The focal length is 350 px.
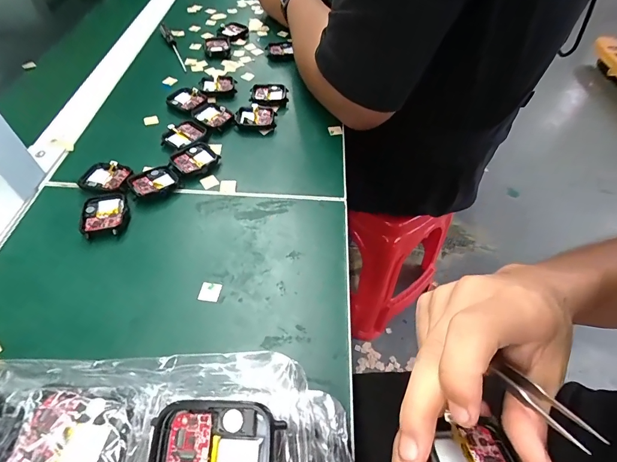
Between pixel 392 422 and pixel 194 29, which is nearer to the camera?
pixel 392 422

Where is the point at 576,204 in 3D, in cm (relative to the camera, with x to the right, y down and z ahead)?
(110.7, -10.8, 145.3)

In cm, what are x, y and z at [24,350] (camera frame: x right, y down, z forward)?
(-20.1, 8.5, 25.0)

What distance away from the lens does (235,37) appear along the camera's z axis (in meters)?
0.537

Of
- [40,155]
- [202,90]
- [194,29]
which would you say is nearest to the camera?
[40,155]

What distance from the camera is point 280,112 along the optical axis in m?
0.432

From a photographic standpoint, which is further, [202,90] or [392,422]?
[392,422]

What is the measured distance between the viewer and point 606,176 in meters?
1.454

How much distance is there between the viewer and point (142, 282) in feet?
0.939

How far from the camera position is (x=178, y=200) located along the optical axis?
1.113 feet

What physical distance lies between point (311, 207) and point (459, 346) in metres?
0.211

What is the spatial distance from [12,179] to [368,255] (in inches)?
26.09

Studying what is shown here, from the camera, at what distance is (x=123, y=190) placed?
336 millimetres

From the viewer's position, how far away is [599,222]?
1474 mm

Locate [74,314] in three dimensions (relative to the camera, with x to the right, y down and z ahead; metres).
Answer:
(-0.179, 0.064, 0.268)

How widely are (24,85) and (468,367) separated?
2003 millimetres

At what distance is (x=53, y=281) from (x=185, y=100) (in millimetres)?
255

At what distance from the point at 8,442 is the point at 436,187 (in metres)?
0.583

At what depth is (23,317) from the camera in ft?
0.873

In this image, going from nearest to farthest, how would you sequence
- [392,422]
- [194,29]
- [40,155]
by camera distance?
[40,155], [392,422], [194,29]

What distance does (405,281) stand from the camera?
1.177m

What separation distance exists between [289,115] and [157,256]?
0.771 ft

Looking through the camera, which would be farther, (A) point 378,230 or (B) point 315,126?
(A) point 378,230
